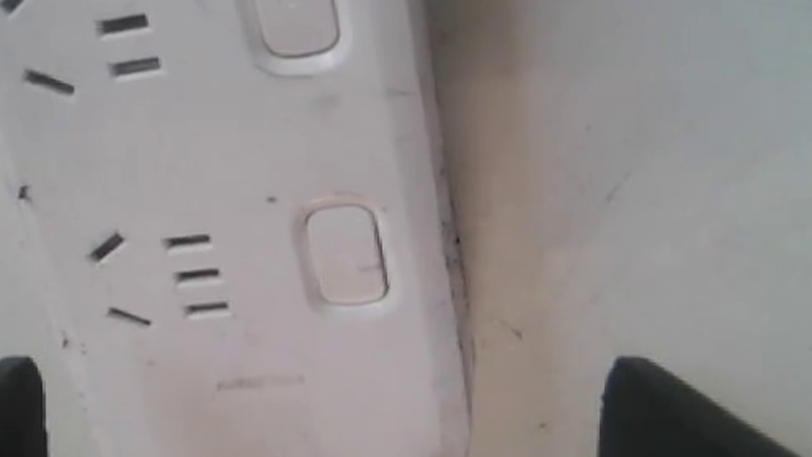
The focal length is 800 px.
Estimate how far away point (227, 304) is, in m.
0.13
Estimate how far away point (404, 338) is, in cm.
13.3
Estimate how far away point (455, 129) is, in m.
0.15
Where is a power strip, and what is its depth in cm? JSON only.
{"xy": [191, 17], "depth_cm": 11.5}
